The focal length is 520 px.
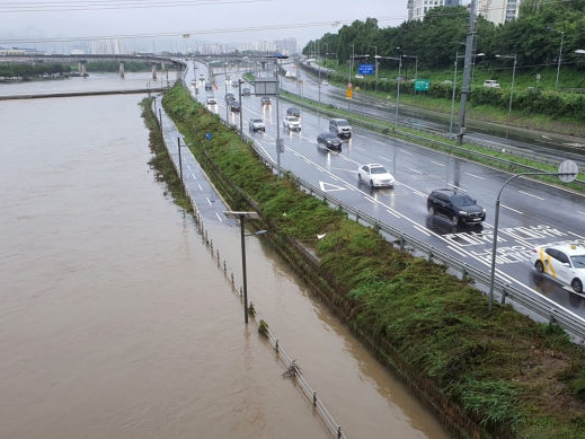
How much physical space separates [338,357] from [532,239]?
1181 centimetres

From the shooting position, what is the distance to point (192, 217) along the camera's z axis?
3654 cm

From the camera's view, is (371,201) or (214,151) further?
(214,151)

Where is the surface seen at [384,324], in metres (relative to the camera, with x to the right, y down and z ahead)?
(3.33, 3.77, 18.60)

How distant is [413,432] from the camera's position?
15.2m

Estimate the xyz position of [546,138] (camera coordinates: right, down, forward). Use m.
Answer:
(27.64, -8.85, 56.47)

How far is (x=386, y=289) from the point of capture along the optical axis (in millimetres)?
20185

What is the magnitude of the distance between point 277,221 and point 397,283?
12224 mm

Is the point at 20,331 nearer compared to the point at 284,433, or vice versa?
the point at 284,433

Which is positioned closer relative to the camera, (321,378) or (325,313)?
(321,378)

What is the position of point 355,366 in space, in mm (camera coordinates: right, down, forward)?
(2268, 5269, 18581)

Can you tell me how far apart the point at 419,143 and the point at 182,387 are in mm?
38039

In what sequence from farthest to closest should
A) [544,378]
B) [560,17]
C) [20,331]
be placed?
[560,17], [20,331], [544,378]

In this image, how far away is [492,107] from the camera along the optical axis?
7109cm

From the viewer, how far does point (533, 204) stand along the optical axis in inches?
1190

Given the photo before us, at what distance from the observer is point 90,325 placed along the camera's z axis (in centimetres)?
2198

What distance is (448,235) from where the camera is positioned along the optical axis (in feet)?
84.7

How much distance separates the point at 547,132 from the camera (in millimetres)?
59886

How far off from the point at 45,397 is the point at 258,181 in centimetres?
2319

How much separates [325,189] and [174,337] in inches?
704

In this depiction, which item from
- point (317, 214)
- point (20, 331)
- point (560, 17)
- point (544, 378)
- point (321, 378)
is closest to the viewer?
point (544, 378)

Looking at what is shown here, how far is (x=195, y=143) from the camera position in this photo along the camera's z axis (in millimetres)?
61443

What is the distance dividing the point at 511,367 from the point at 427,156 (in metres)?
32.3
